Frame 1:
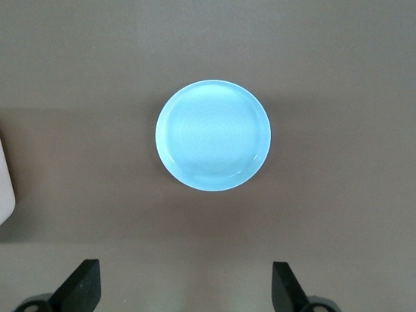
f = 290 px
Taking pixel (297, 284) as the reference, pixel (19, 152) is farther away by 38 cm.
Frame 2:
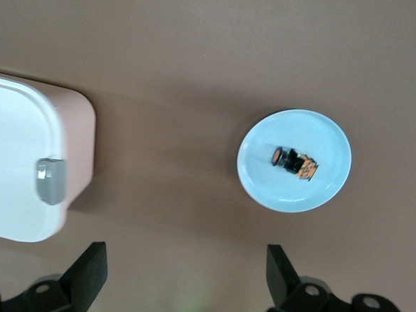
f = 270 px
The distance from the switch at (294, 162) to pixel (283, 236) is 17 cm.
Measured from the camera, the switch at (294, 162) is 44 cm away.
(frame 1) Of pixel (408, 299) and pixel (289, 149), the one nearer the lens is pixel (289, 149).
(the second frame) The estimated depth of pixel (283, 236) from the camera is 53 cm.
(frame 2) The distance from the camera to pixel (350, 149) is 45 cm.
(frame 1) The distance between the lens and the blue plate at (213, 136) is 49 cm.
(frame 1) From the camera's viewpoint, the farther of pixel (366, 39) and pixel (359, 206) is pixel (359, 206).
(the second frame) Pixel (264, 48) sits 42 cm from the camera.
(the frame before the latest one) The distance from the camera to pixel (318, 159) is 50 cm.
